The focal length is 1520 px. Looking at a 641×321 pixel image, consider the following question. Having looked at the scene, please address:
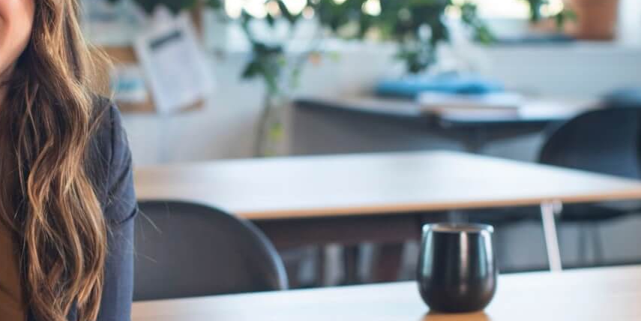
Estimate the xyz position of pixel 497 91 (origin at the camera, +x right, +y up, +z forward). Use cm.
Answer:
(63, 25, 552)

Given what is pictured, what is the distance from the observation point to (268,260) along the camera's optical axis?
2.30 meters

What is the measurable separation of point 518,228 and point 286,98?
1050 millimetres

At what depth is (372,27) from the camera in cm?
514

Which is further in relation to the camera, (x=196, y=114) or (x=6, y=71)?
(x=196, y=114)

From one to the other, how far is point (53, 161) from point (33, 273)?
123mm

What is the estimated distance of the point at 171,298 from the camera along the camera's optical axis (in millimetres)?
2260

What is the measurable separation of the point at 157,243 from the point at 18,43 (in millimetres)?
745

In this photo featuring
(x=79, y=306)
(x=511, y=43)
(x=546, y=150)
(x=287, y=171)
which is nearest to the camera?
(x=79, y=306)

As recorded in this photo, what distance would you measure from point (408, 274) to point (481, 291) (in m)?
3.52

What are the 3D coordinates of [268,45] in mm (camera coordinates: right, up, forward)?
(-182, 397, 5244)

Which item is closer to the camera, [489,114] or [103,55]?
[103,55]

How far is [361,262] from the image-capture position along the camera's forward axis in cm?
549

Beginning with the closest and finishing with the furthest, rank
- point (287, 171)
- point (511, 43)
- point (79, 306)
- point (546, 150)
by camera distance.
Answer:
point (79, 306), point (287, 171), point (546, 150), point (511, 43)

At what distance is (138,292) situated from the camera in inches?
89.6

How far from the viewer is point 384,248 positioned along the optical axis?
12.4ft

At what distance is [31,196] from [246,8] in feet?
12.1

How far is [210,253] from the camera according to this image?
7.63 ft

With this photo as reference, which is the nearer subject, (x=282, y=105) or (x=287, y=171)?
(x=287, y=171)

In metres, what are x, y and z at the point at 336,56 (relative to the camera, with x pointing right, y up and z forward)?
(0.06, 0.38, 5.52)

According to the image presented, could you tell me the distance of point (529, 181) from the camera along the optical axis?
3.53 metres

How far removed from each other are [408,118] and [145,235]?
9.65 ft

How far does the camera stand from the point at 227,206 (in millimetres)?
2998
